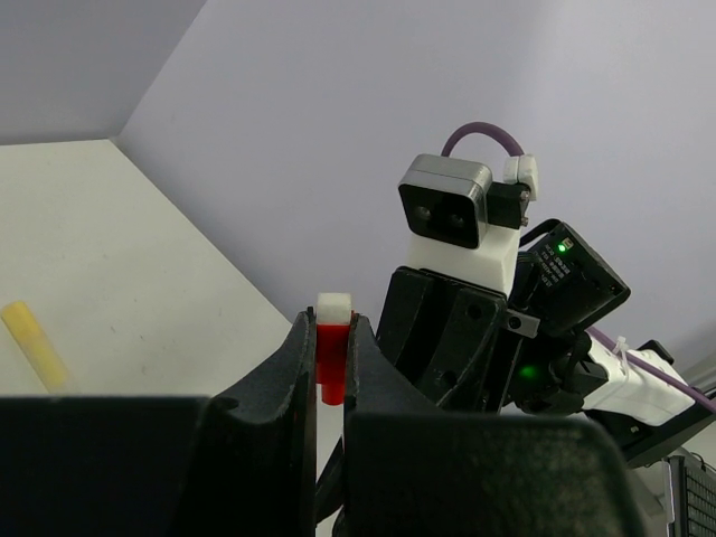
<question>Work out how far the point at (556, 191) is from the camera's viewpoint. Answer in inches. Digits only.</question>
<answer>27.4</answer>
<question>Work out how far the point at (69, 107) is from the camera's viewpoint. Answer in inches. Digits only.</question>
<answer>25.6</answer>
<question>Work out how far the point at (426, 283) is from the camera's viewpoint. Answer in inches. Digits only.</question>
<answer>8.6</answer>
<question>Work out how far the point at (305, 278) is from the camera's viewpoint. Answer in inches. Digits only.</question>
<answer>32.6</answer>
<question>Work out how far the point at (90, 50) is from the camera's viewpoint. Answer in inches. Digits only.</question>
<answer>23.4</answer>
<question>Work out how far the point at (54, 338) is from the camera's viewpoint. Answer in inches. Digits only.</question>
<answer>18.6</answer>
